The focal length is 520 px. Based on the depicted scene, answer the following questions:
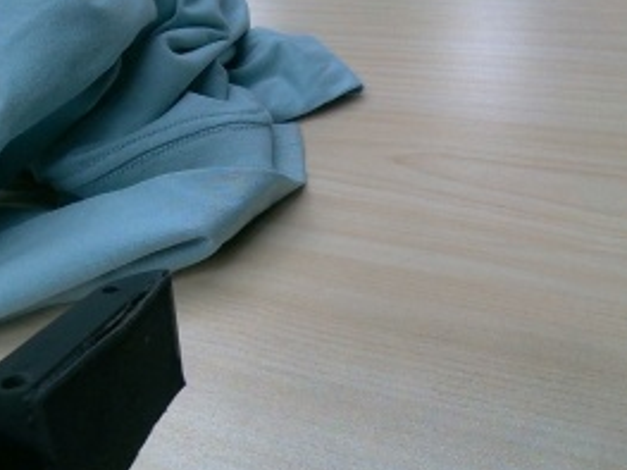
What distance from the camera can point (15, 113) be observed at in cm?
16.7

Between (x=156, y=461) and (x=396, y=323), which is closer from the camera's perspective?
(x=156, y=461)

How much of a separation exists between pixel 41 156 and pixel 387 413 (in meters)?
0.16

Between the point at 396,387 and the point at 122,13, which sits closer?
the point at 396,387

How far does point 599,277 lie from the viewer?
164 mm

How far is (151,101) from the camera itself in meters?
0.21

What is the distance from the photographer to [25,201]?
237 mm

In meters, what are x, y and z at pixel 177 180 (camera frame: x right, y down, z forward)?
(-0.046, -0.018, 0.181)

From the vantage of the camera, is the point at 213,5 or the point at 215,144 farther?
the point at 213,5

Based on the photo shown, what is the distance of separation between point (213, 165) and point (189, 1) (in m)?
0.08

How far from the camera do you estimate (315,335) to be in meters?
0.17

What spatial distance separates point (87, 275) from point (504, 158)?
0.552ft

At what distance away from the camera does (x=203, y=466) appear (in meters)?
0.14

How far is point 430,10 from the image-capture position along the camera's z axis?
352 millimetres

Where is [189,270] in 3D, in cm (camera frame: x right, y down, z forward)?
(-4.5, 1.3, 19.4)

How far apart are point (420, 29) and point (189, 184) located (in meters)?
0.22

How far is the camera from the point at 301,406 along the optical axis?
147 millimetres
